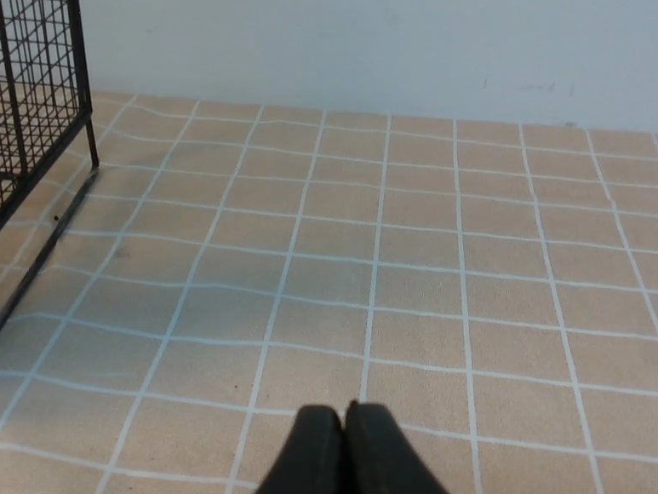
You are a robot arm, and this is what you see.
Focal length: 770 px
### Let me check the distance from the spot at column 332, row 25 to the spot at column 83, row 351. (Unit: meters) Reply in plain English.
The distance separating the spot at column 332, row 25 and the spot at column 83, row 351 is roughly 0.319 meters.

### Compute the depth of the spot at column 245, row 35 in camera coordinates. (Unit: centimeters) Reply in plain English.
The distance from the camera to the spot at column 245, row 35 is 58.5 centimeters.

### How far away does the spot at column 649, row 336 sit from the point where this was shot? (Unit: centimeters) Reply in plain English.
The spot at column 649, row 336 appears at a camera distance of 40.4 centimeters.

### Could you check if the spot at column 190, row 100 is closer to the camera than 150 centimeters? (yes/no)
yes

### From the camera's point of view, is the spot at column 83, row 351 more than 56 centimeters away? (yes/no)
no

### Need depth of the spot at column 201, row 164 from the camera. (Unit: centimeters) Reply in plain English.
The depth of the spot at column 201, row 164 is 53.0 centimeters.

